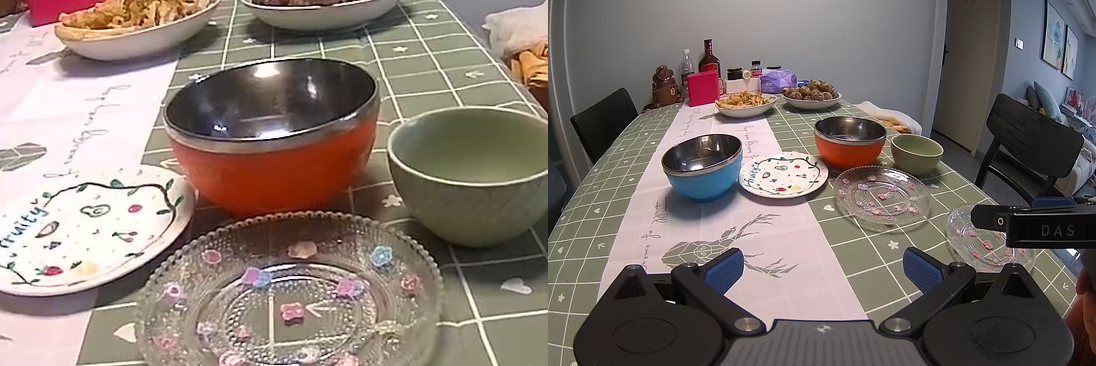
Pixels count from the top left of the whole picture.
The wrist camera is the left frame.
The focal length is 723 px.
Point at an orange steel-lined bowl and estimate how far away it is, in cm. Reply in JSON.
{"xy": [273, 144], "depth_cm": 37.4}
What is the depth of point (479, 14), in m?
1.292
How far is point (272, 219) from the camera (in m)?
0.411
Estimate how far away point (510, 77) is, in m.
0.612
